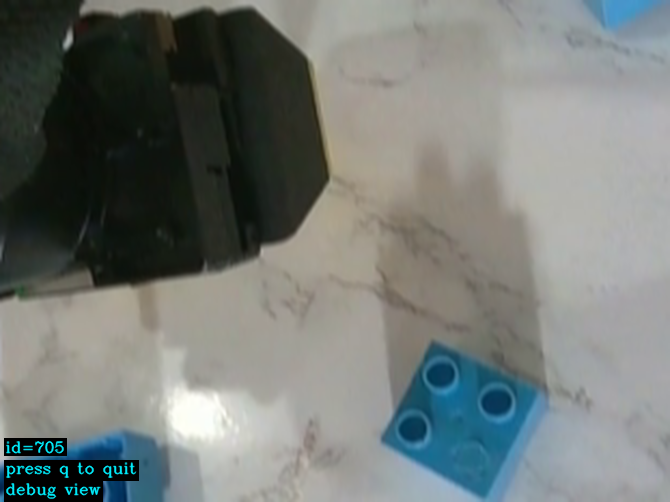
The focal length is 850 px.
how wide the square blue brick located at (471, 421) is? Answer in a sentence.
My estimate is 1.3 in.
